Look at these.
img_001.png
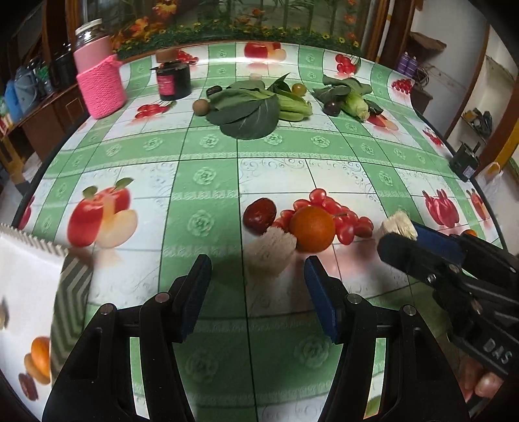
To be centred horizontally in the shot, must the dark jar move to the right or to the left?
right
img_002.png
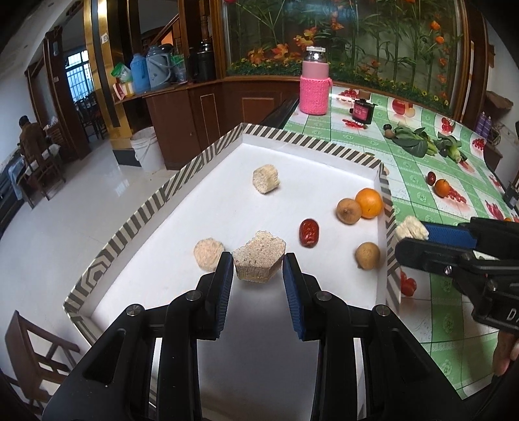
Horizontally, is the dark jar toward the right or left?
right
